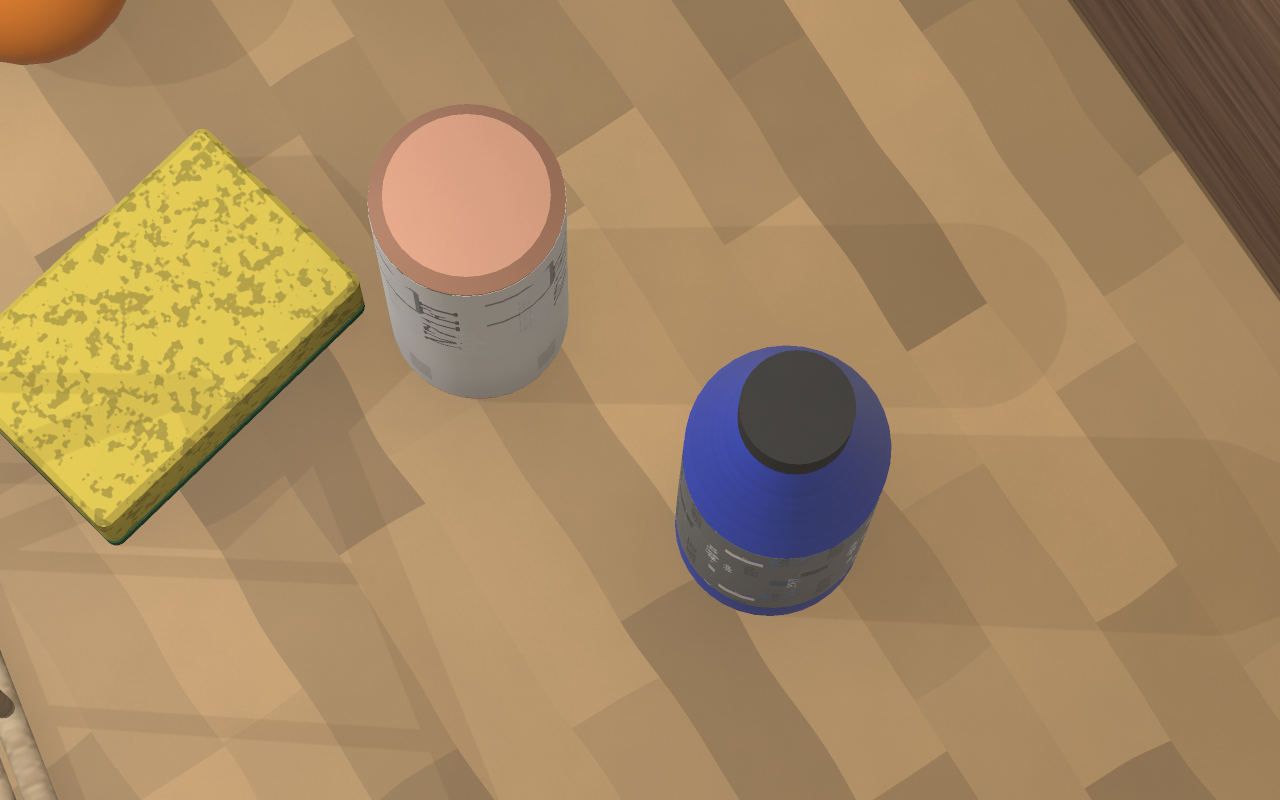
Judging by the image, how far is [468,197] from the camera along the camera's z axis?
1.008 metres

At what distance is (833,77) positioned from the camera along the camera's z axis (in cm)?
115.7

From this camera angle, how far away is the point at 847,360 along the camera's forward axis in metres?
1.138

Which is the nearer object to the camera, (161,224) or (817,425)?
(817,425)

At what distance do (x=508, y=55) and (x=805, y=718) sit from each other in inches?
8.74

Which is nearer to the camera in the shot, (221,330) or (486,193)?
(486,193)

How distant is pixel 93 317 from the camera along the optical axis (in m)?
1.104

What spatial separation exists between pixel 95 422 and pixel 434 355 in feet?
0.332

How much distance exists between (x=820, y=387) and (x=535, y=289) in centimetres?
9.8

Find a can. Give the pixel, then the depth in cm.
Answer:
(472, 248), 100.5 cm

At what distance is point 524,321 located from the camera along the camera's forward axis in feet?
3.457

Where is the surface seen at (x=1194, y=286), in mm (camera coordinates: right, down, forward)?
(167, -34, 1144)

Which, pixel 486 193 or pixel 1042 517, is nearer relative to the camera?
pixel 486 193

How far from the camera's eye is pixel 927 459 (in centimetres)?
113.1

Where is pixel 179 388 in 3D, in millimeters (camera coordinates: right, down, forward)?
(-134, -3, 1099)

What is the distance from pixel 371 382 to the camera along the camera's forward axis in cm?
113.4

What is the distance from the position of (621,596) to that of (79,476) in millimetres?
163

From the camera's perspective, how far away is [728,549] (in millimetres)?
1038
